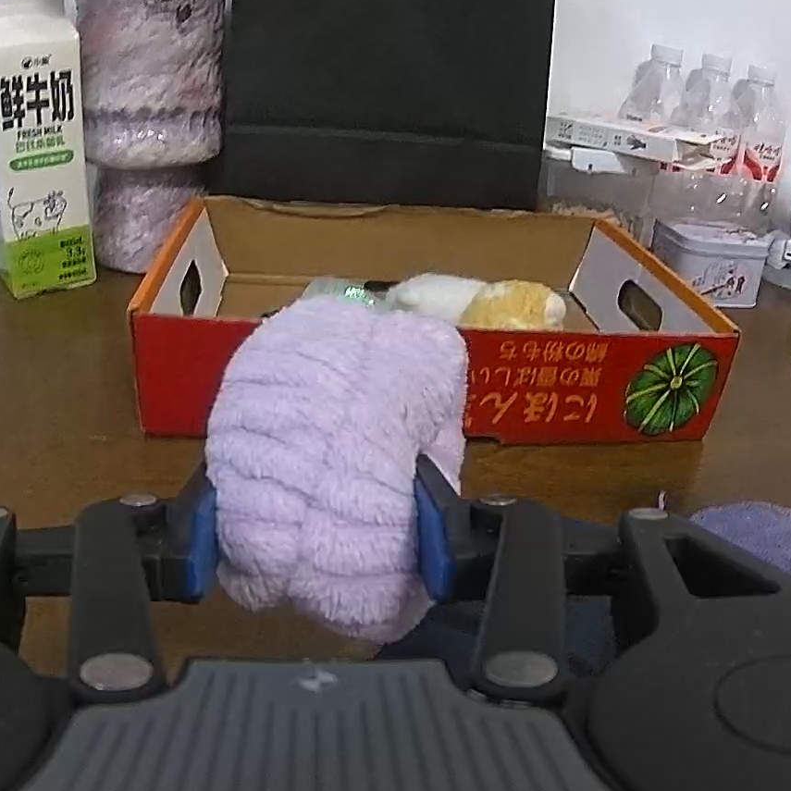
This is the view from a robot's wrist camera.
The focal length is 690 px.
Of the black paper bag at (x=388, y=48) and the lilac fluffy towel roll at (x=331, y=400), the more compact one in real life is the lilac fluffy towel roll.
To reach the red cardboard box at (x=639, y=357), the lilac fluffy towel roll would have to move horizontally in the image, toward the right.
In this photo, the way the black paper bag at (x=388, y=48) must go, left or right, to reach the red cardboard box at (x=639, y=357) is right.
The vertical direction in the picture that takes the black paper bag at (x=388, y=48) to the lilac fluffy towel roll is down.
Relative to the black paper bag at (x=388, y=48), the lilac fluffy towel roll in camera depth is closer.
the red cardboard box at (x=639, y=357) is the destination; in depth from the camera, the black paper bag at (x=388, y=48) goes closer
